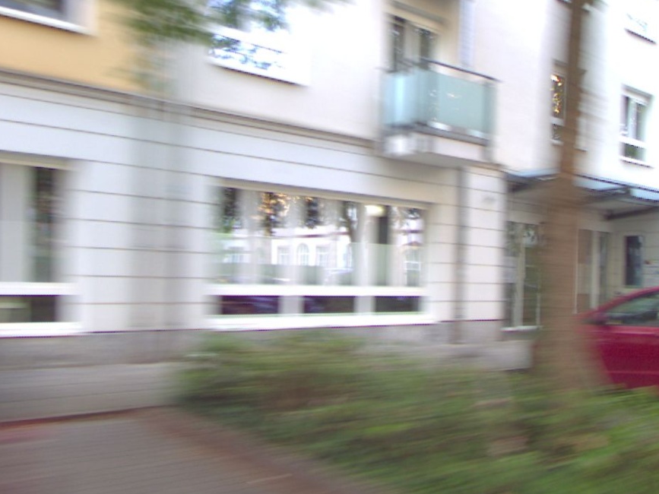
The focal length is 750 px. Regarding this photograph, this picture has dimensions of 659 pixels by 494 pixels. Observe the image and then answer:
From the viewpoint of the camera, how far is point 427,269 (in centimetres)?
1307

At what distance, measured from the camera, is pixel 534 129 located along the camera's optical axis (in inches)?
585

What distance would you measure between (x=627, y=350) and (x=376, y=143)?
497cm

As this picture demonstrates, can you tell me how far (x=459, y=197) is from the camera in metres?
13.3

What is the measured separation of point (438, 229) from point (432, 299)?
1.15 metres

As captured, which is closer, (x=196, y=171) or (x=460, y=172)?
(x=196, y=171)

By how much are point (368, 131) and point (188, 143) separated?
10.7 feet

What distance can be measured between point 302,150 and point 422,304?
3748mm

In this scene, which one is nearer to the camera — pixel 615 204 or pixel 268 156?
pixel 268 156

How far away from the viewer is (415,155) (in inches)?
483

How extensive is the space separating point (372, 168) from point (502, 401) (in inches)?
245

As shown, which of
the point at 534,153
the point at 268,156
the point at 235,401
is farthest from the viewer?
the point at 534,153

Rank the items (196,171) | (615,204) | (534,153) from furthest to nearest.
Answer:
1. (615,204)
2. (534,153)
3. (196,171)

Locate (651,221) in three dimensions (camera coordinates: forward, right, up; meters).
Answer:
(18.77, 7.88, 0.59)

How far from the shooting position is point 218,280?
10.3 metres

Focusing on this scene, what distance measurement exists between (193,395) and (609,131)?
1288 centimetres

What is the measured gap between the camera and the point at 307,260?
1139 centimetres

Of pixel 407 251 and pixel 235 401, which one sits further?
pixel 407 251

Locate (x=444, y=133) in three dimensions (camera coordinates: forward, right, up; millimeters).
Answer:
(11740, 1754, 1667)

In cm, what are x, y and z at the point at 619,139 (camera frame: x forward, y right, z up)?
(1691, 635, 227)

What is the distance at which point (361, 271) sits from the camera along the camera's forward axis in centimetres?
1207

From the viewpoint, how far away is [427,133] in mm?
11492

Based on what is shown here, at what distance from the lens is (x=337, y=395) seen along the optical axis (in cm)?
639
